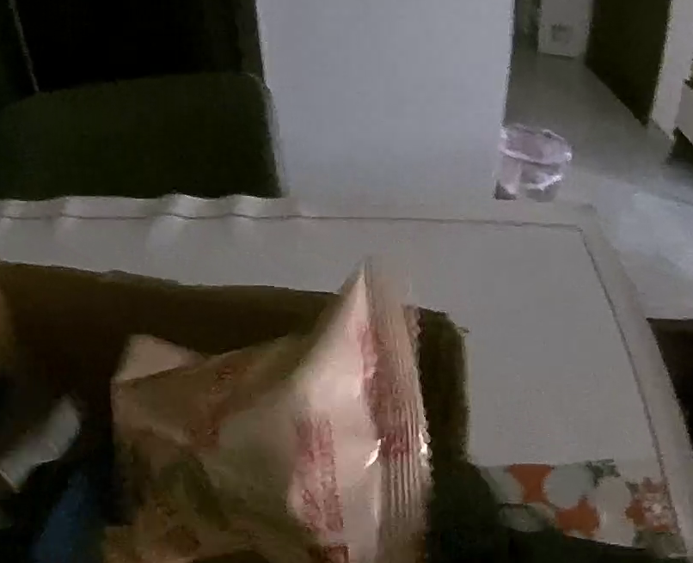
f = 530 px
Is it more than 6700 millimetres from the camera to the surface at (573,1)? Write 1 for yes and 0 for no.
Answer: 0
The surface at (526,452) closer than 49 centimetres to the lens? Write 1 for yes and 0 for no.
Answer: 1
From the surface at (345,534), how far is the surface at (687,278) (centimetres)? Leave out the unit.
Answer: 184.2
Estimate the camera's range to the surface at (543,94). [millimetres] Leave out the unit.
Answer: 2551
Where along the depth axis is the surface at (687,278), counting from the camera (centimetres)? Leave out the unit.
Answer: 152.3
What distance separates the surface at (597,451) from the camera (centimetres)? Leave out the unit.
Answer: 32.2
